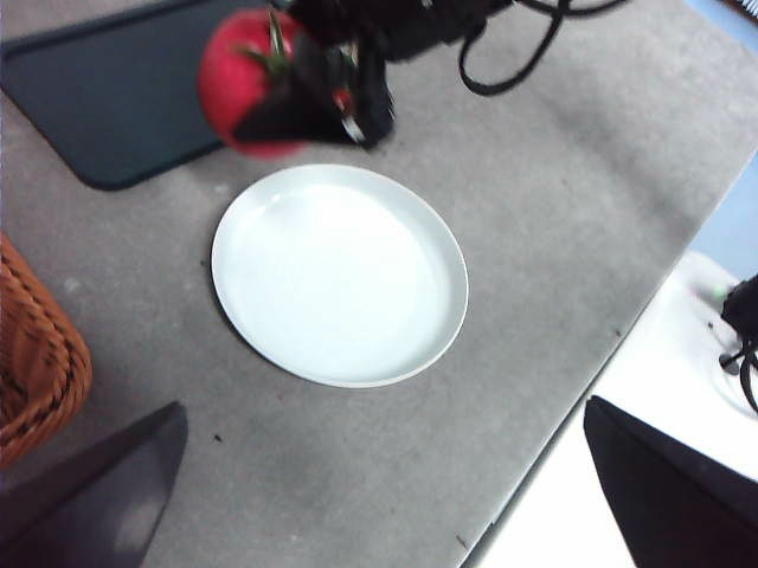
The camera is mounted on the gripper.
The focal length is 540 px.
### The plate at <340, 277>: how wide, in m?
Roughly 0.187 m.

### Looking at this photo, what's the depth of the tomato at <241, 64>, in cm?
Roughly 33.4 cm.

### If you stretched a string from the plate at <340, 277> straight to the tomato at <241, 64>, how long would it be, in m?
Roughly 0.157 m.

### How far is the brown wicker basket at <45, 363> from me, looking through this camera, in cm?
Roughly 26.8 cm.

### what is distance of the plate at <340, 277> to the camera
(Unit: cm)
Roughly 40.0 cm.

